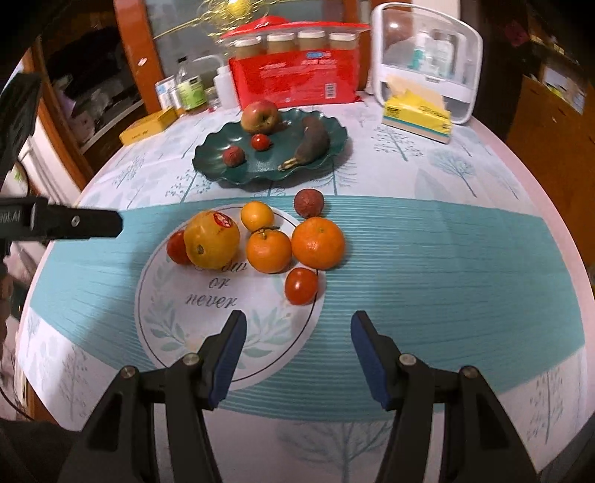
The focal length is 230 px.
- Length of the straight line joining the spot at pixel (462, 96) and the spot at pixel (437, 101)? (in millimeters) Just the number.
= 103
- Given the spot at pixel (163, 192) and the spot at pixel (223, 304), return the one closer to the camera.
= spot at pixel (223, 304)
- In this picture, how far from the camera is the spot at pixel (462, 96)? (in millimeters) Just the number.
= 316
